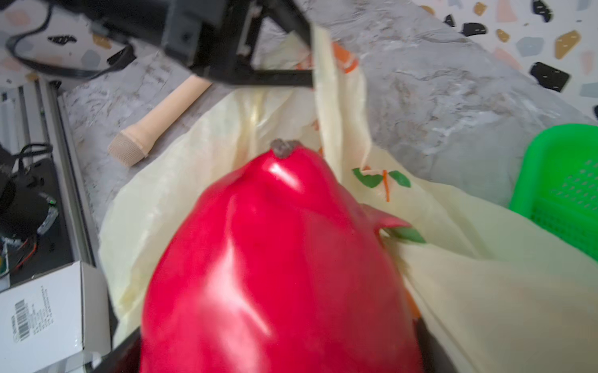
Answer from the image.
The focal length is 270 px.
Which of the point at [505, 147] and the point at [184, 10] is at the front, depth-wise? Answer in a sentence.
Depth-wise, of the point at [505, 147] and the point at [184, 10], the nearer is the point at [184, 10].
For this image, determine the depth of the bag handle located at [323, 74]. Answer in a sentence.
The camera is separated from the bag handle located at [323, 74] by 17.0 cm.
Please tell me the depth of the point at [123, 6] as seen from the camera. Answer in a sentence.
The camera is separated from the point at [123, 6] by 12.7 cm.
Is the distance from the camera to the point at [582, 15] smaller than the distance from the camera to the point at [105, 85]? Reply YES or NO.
YES.
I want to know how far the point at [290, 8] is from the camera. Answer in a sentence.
From where the picture was taken, the point at [290, 8] is about 15.5 cm away.
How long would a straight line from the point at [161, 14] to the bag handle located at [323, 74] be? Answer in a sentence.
The direct distance between the point at [161, 14] and the bag handle located at [323, 74] works out to 9.5 cm.
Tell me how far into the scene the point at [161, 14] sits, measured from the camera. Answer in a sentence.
The camera sees the point at [161, 14] at a depth of 13.1 cm.
